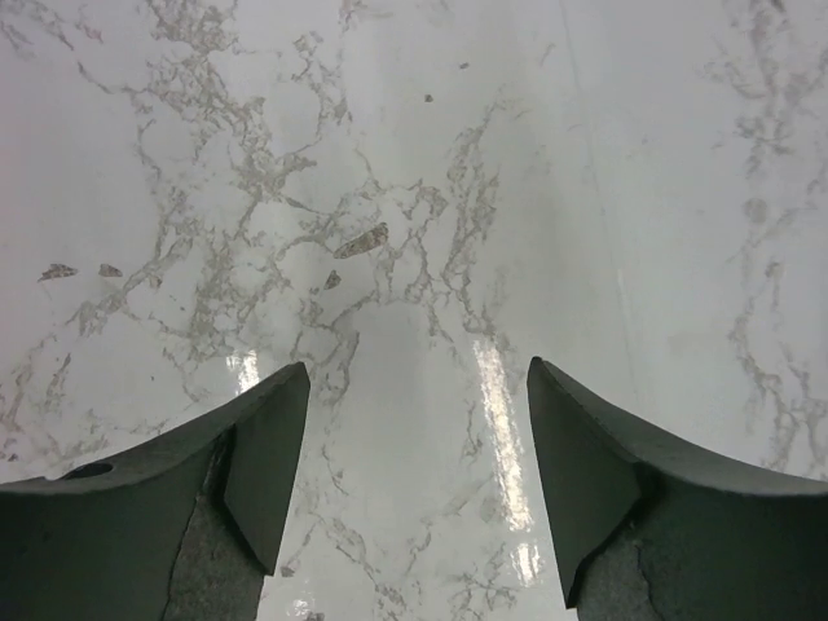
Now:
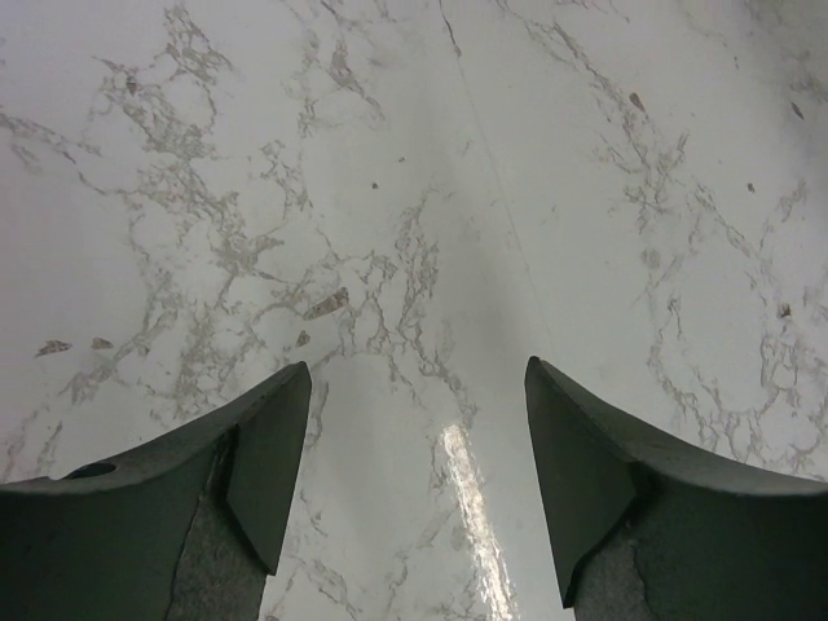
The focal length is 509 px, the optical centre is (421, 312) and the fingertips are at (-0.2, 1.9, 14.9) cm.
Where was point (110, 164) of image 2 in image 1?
[114, 54]
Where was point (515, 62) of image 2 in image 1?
out of view
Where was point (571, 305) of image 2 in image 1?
[648, 262]
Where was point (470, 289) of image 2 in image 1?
[532, 234]
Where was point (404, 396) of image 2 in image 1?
[443, 353]
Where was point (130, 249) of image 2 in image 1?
[138, 161]
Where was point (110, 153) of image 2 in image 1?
[114, 39]
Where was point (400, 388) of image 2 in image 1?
[439, 344]
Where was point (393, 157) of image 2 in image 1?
[454, 61]
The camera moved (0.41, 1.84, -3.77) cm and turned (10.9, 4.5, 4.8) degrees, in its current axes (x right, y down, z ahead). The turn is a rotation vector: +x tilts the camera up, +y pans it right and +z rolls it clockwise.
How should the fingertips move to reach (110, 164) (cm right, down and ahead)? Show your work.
In image 1: (114, 54)
Lens distortion: small
With the camera's turn undone = (114, 54) rotated by (-10.9, -4.5, -4.8) degrees = (65, 183)
Parallax in x = 65 − 110 = -45 px
Pixels from centre = 65 − 421 = -356 px
Depth = (focal length × move right − pixels from centre × move ahead) / parallax = (509 × 0.41 − (-356) × (-3.77)) / (-45) = (208.69 − 1342.12) / (-45) = -1133.43 / (-45) = 25.2 cm
Right of the camera ≈ -15.7 cm
Down from the camera ≈ -7.4 cm
Offset = (right, down, depth) − fingertips = (-15.7, -7.4, 25.2) − (-0.2, 1.9, 14.9) = (-15.5, -9.3, 10.3) cm
Would the fingertips close on that exact spot? no
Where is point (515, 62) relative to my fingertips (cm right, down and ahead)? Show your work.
In image 1: out of view, so can't triangulate
Depth by eye ≈ 31.3 cm
Right of the camera = (x − centre x) × depth / focal length = (515 − 421) × 31.3 / 509 = 5.8 cm
Down from the camera = (y − centre y) × depth / focal length = (62 − 312) × 31.3 / 509 = -15.4 cm
Offset = (right, down, depth) − fingertips = (5.8, -15.4, 31.3) − (-0.2, 1.9, 14.9) = (6.0, -17.3, 16.4) cm
Would the fingertips close on that exact spot? no
